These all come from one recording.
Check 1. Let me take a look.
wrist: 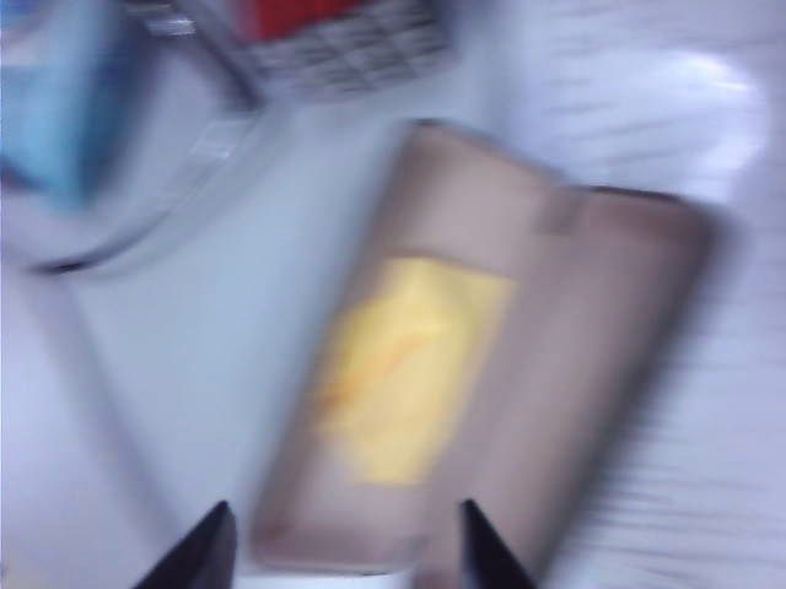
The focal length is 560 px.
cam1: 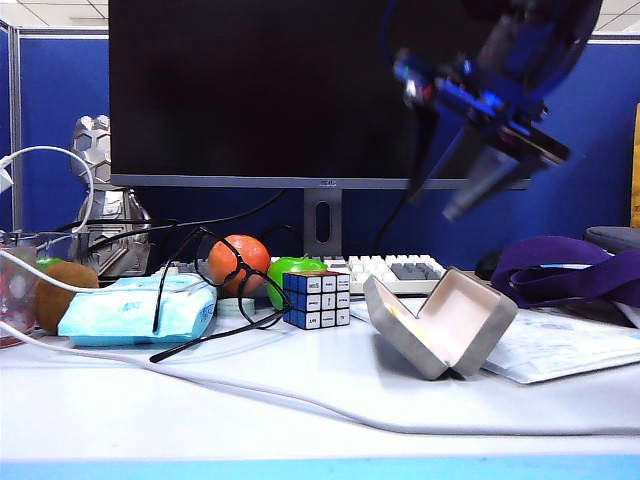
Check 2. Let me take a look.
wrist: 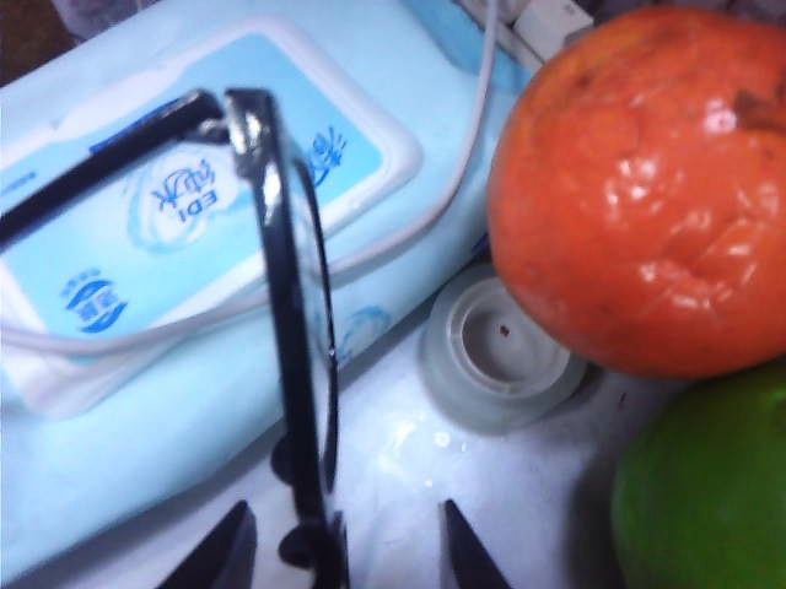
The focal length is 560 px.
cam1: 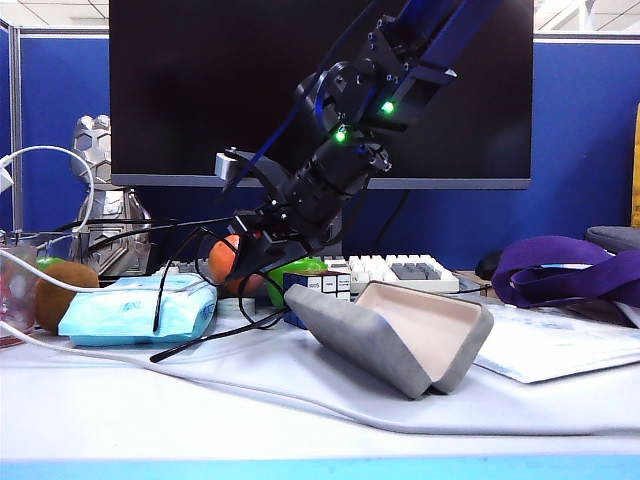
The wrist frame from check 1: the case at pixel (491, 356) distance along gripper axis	11 centimeters.
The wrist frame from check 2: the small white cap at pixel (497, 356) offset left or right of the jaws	Right by 4 centimeters.
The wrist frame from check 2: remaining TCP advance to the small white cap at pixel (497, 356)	7 centimeters.
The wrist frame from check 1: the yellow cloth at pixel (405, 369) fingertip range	12 centimeters.
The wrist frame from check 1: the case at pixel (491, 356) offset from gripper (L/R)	Right by 4 centimeters.
